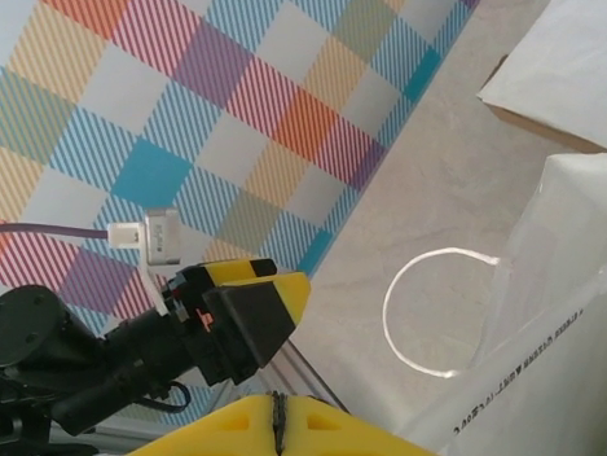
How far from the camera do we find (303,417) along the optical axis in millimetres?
80

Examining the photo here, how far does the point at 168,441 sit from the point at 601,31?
0.62 meters

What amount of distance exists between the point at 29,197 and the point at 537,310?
584 mm

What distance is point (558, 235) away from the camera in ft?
1.08

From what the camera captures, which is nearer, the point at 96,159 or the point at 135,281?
the point at 96,159

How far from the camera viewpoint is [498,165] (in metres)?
0.65

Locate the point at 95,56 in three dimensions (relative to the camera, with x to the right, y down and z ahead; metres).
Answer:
(-0.253, -0.208, 0.602)

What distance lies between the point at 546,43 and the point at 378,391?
0.46 m

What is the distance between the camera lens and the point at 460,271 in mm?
636

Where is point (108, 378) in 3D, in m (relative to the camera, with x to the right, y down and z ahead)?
(-0.137, 0.106, 0.346)

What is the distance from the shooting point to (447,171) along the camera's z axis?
27.88 inches

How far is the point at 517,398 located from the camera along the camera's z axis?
0.32 meters

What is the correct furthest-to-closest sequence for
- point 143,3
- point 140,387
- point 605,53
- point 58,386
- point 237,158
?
1. point 237,158
2. point 143,3
3. point 605,53
4. point 140,387
5. point 58,386

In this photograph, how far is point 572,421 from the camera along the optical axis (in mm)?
366

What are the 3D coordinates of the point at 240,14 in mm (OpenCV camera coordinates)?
(-84, -282, 670)

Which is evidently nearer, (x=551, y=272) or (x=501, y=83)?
(x=551, y=272)

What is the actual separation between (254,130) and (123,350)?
45.9 centimetres

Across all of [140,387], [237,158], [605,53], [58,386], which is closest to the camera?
[58,386]

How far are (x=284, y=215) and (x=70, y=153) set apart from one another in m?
0.34

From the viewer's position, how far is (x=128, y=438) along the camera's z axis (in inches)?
28.87

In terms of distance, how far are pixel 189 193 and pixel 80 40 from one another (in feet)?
0.80

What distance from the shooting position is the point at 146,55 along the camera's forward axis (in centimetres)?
63.0
